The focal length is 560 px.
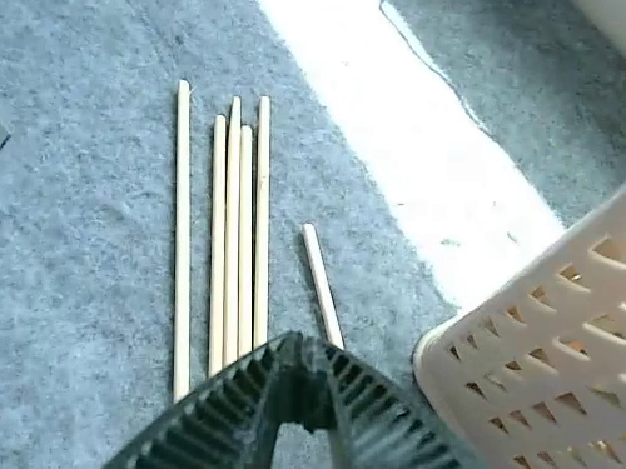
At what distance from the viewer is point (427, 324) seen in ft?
0.850

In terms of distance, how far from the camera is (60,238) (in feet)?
0.784

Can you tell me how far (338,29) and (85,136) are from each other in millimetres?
161

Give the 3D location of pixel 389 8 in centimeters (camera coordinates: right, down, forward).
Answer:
(4.9, -14.4, 35.9)

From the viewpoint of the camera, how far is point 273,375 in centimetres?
11.4

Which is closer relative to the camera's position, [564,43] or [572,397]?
[572,397]

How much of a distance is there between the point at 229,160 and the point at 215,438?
193 mm

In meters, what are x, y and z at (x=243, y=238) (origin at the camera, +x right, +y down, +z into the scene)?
(-0.031, 0.002, 0.254)

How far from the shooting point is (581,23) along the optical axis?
0.402m

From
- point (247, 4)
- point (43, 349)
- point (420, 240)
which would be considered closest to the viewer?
point (43, 349)

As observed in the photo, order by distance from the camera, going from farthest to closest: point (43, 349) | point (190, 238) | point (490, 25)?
point (490, 25) → point (190, 238) → point (43, 349)

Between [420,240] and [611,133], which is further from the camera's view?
[611,133]

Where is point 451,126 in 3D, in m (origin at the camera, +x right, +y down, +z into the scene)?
(0.080, -0.062, 0.323)

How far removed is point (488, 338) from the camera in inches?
7.67

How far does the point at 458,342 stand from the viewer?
215 millimetres

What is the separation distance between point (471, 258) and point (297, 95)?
0.416ft

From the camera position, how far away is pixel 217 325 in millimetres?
233

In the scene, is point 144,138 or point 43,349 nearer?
point 43,349

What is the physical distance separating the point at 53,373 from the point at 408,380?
14.1cm

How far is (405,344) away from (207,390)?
15.9 cm

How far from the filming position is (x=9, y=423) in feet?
0.666

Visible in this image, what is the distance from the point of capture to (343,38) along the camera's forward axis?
33.7 cm

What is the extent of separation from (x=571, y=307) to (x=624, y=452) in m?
0.045
